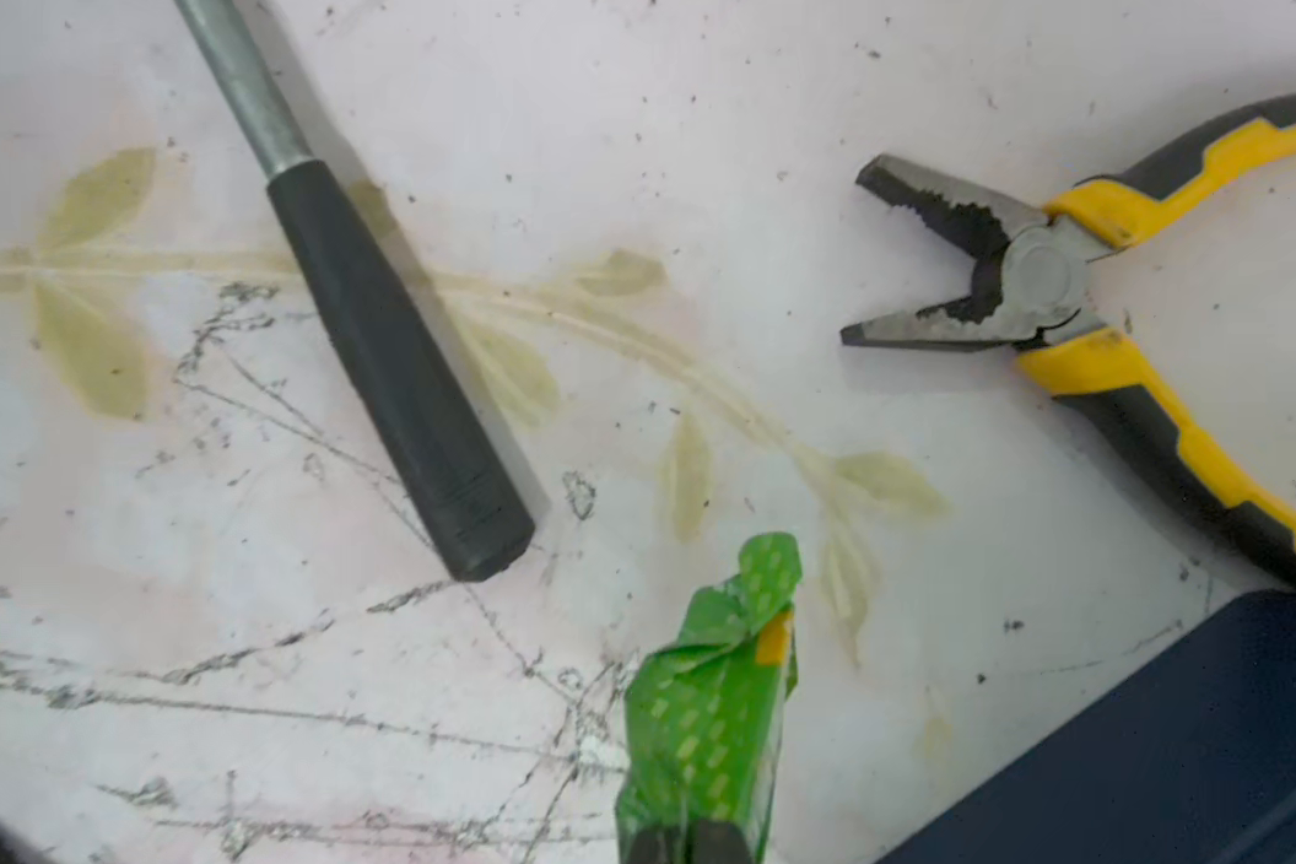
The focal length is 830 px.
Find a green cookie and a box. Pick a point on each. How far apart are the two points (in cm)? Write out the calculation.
Green cookie: at (709, 701), depth ≈ 11.5 cm
Box: at (1171, 800), depth ≈ 15.6 cm
Offset across the image ≈ 9.5 cm
Depth offset = 15.6 - 11.5 = 4.1 cm
Straight-line distance = sqrt(offset across the image^2 + depth offset^2) = sqrt(9.5^2 + 4.1^2) = 10.3 cm
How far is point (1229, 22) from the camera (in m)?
0.21
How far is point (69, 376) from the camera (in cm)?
15.8
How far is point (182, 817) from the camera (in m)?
0.16
